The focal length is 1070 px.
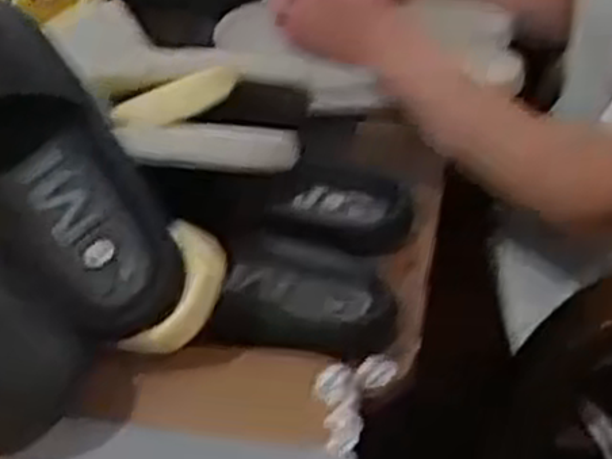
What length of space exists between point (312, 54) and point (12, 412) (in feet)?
1.552

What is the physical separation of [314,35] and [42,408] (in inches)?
18.74

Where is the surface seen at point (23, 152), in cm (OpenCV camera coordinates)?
(-17.0, -4.6, 63.0)

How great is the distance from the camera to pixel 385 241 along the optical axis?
2.600ft

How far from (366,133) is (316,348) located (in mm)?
305

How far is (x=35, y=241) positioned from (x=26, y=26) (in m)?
0.160

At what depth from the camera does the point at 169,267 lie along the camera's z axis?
639 millimetres

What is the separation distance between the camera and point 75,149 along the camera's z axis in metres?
0.641

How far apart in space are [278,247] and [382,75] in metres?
0.276

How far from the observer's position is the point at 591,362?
2.864 ft

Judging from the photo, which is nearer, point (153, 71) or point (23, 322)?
point (23, 322)

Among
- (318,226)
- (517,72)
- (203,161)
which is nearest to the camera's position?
(203,161)

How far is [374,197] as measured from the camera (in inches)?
32.36

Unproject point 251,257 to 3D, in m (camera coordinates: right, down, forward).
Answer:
(-0.039, 0.020, 0.748)

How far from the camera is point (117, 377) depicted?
631 mm

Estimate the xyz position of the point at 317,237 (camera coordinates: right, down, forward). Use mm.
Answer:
(8, 6, 784)

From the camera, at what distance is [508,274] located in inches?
41.27

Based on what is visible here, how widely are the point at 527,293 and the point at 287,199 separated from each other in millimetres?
324

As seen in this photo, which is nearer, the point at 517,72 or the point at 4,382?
the point at 4,382

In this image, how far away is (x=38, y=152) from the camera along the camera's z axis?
0.633m

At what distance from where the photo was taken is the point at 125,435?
0.612 m

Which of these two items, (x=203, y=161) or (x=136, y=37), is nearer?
(x=203, y=161)

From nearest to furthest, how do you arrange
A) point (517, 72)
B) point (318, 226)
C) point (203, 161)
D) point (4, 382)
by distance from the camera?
point (4, 382) → point (203, 161) → point (318, 226) → point (517, 72)
